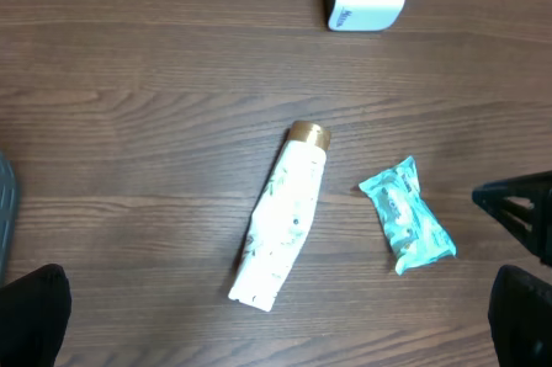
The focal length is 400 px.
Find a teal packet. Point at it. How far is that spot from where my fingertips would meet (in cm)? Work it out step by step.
Where the fingertips would meet: pixel (269, 287), depth ≈ 9.5 cm
Teal packet: pixel (420, 241), depth ≈ 46.8 cm
Ahead = object depth - fingertip depth = 46.8 - 9.5 = 37.3 cm
Right of the fingertips ≈ 17.4 cm
Down from the fingertips ≈ 7.8 cm
Distance = sqrt(ahead^2 + right^2 + down^2) = sqrt(37.3^2 + 17.4^2 + 7.8^2) = 41.9 cm
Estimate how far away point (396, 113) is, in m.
0.521
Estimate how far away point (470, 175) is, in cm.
51.9
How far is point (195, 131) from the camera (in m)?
0.476
